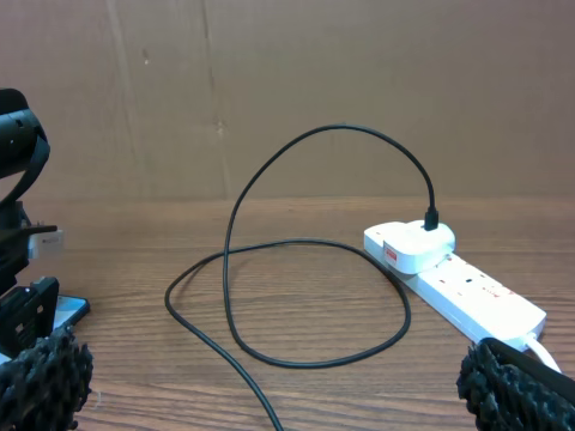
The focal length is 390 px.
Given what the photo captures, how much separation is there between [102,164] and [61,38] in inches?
7.71

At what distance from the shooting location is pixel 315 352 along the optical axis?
1.097 feet

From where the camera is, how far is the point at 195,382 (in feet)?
1.03

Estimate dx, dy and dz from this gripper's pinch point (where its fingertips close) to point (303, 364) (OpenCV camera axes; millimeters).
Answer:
(14, 88, 225)

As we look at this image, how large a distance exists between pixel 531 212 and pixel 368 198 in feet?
0.74

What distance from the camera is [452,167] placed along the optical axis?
0.59 meters

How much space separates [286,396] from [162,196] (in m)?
0.46

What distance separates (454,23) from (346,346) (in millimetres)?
437

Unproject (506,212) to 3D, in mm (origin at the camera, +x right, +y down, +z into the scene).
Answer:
(306, -4, 544)

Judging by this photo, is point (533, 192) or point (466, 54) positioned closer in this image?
point (466, 54)

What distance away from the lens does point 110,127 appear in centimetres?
62.1

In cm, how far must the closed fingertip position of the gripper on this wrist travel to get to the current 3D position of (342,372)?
24.0

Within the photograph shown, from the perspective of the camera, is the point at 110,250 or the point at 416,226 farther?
the point at 110,250

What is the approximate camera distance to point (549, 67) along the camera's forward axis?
51.7 centimetres

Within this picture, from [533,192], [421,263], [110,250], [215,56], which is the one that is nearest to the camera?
[421,263]

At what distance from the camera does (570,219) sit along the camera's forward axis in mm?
511

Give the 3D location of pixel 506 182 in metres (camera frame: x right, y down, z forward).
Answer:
(0.334, -0.050, 0.592)

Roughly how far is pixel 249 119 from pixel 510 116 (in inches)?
14.84

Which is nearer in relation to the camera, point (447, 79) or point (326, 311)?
point (326, 311)

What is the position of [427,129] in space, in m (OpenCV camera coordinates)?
(0.205, -0.126, 0.570)

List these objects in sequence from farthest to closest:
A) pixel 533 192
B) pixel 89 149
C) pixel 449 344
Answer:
pixel 89 149
pixel 533 192
pixel 449 344

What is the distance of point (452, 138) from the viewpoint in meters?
0.57

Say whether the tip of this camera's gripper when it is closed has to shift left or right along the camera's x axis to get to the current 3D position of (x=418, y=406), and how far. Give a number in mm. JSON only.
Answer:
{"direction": "right", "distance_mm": 96}

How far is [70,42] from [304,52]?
350mm

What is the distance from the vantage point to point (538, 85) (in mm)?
528

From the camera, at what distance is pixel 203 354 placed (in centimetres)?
34.0

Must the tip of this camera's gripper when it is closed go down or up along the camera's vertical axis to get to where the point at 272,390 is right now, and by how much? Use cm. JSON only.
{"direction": "down", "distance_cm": 10.2}
